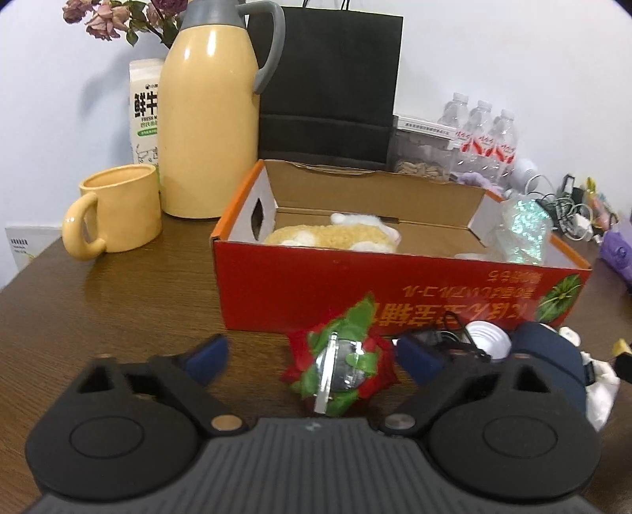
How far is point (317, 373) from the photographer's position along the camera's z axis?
14.1 centimetres

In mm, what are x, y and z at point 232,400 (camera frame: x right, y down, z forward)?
(-46, 77, 150)

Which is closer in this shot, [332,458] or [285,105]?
[332,458]

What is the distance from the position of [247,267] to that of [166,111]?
259 millimetres

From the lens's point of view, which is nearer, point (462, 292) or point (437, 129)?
point (462, 292)

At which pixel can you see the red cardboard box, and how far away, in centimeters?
(395, 284), 17.6 centimeters

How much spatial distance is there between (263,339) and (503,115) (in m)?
0.644

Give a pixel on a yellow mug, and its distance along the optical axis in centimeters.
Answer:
(118, 209), 24.8 centimeters

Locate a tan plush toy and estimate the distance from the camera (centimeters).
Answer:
[335,237], 19.4 centimeters

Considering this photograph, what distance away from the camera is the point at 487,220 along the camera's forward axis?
1.197 ft

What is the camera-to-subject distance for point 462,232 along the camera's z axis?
399mm

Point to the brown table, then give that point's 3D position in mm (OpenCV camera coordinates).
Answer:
(118,316), at (-155, 41, 193)

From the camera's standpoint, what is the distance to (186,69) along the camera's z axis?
25.9 centimetres

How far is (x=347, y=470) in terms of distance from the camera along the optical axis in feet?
0.149

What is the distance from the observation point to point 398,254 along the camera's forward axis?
16.5 cm

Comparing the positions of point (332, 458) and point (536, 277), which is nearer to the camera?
point (332, 458)

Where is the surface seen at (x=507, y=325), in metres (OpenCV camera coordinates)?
(0.165, 0.052, 0.209)

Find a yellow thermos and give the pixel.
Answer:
(209, 118)

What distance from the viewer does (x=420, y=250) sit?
33.5 centimetres

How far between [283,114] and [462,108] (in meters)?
0.362

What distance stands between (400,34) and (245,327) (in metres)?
0.468

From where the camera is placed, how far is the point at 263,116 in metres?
0.431
